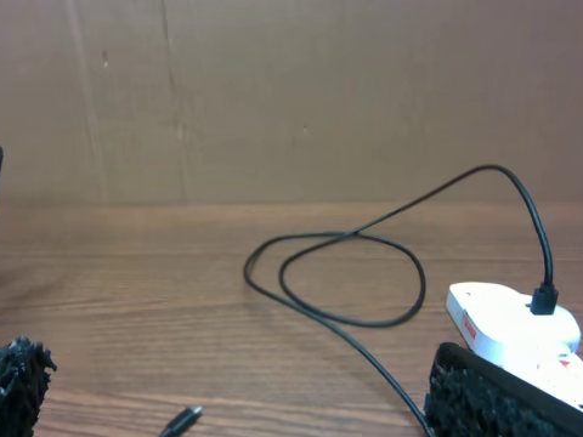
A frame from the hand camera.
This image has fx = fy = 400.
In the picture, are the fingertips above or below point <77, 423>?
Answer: above
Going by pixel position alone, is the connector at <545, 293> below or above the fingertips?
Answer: above
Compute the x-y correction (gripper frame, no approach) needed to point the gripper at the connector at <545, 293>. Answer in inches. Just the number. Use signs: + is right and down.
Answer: (8.5, 3.7)
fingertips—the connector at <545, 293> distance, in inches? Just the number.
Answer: 11.2
